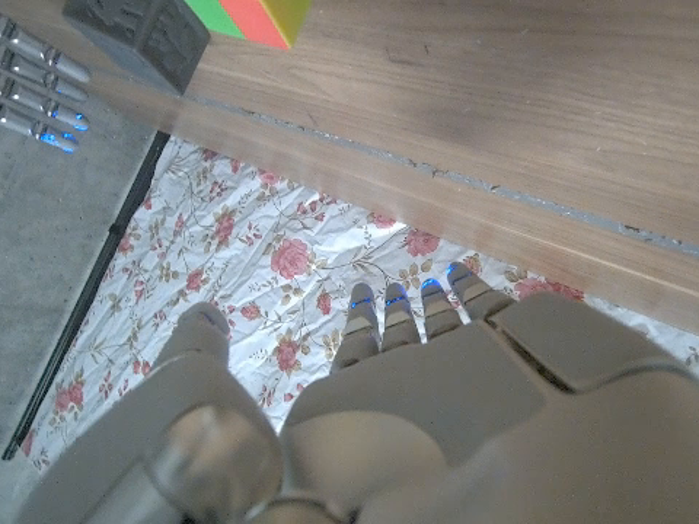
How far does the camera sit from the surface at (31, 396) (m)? 0.896 metres
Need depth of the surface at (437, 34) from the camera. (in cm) 16.3 centimetres
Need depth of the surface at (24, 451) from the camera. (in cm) 88.3 centimetres
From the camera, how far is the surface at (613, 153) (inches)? 6.9 inches
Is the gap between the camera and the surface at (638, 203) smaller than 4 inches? No
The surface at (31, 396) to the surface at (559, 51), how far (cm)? 122.5 centimetres
